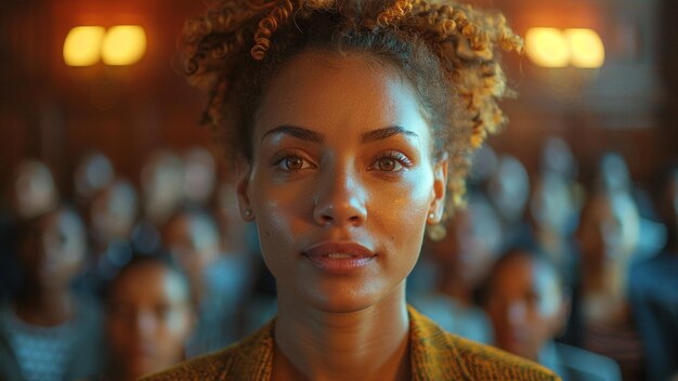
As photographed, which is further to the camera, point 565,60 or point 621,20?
point 621,20

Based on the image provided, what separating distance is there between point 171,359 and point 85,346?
465 mm

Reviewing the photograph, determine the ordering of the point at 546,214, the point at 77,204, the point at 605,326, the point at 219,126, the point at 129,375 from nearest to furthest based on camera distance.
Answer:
the point at 219,126 < the point at 129,375 < the point at 605,326 < the point at 546,214 < the point at 77,204

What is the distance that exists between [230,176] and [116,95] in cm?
583

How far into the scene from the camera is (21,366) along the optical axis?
294 centimetres

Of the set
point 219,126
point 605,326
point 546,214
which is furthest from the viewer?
point 546,214

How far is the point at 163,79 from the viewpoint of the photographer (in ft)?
23.5

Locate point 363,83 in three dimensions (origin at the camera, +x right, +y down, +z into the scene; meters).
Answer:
(0.03, -0.15, 1.20)

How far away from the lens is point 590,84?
6.97 meters

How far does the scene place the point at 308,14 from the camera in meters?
1.24

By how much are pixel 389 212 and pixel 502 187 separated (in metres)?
4.39

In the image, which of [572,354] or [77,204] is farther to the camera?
[77,204]

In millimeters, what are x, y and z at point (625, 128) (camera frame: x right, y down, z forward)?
(2318, -504, 7027)

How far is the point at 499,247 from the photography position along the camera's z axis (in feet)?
12.4

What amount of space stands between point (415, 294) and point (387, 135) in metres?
2.27

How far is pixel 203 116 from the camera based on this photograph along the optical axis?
1473 millimetres

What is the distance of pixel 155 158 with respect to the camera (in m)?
7.05

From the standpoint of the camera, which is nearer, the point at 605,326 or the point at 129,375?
the point at 129,375

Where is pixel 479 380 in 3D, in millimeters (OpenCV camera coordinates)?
(205, 277, 1267)

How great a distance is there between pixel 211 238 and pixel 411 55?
302 centimetres

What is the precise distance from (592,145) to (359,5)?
20.2 feet

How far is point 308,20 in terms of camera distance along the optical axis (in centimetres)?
125

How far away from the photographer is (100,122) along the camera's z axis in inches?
282
